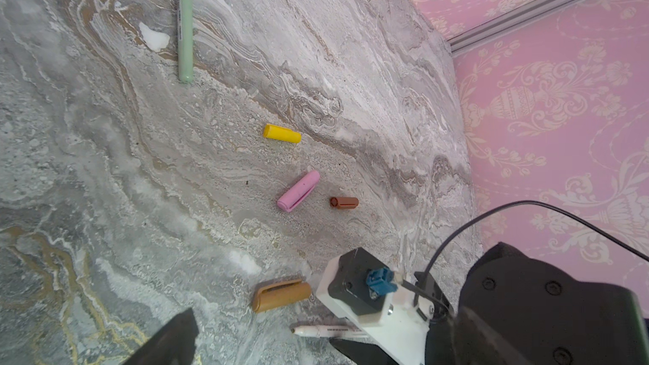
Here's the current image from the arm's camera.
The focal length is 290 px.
Vertical direction in the photo, the yellow cap located at 281,133 to the pink cap located at 298,190: down.
Best lateral move for the gripper to clear the yellow cap located at 281,133: right.
Going from the yellow cap located at 281,133 to the brown cap located at 345,203 in camera left/right, up/down and forward/back terms: 3 inches right, 3 inches down and 2 inches forward.
Direction to move the gripper sideways, toward the pink cap located at 298,190: left.
